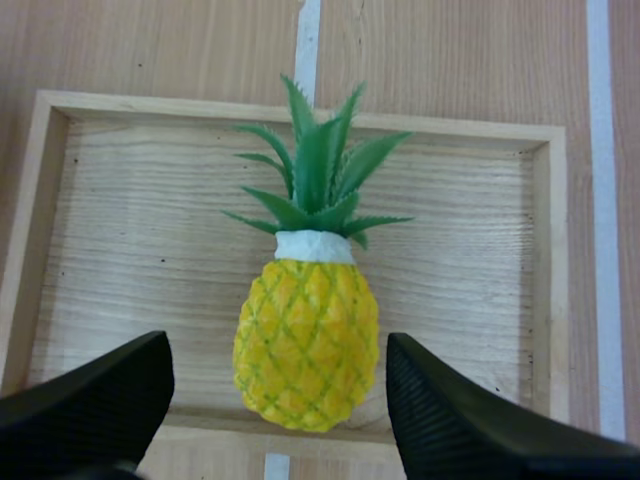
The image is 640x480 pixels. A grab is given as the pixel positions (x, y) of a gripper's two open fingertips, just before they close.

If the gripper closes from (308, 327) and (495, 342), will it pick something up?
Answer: No

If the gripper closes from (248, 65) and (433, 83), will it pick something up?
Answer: No

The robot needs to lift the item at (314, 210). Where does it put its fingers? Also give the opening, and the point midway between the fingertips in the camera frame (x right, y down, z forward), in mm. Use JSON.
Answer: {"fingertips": [[226, 266], [410, 287]], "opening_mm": 78, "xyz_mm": [-2, 14, 165]}

